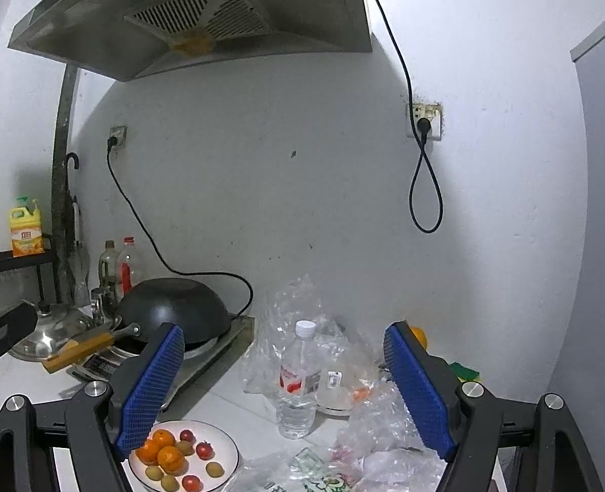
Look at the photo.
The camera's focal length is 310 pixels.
Less than 29 cm between the lens and pixel [470, 129]? True or false?
False
For this image, determine the depth of pixel [305, 382]. Measure in centimeters. Leave out the unit.
47.2
Give the range difference of pixel [66, 286] relative to pixel [493, 46]. Measure in centimeters. Leave out the unit.
39.9
What's the distance from my viewpoint to pixel [149, 136]? Measure in centimeters. Leave out the unit.
90.4
Is pixel [379, 86] less than 50 cm away from where the picture was taken? True or false?
False
Compute the depth of pixel [326, 369] in camera coordinates. Measure in centimeters. Leave out the unit.
58.3
